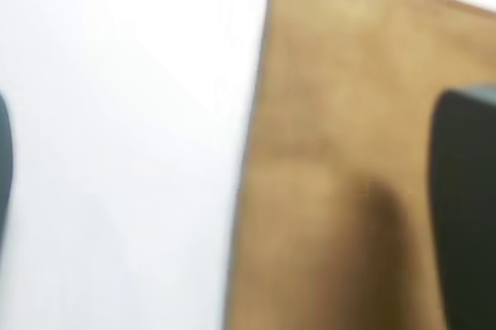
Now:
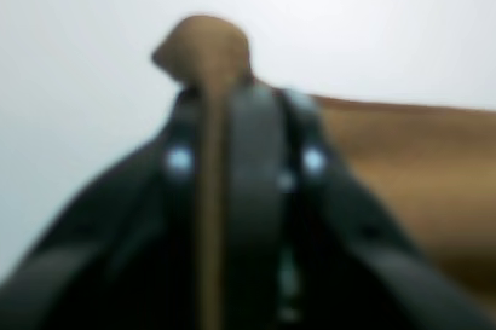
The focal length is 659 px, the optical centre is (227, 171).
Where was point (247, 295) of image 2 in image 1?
moved
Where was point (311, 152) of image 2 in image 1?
moved
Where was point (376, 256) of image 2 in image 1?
on the gripper
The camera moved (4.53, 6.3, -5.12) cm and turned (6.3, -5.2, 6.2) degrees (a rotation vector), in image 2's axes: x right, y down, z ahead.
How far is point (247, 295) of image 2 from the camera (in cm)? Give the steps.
In image 1: it moved, so can't triangulate
Estimated depth ≈ 10.2 cm
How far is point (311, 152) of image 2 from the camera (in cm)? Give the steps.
In image 1: it moved, so can't triangulate
Estimated depth ≈ 10.3 cm
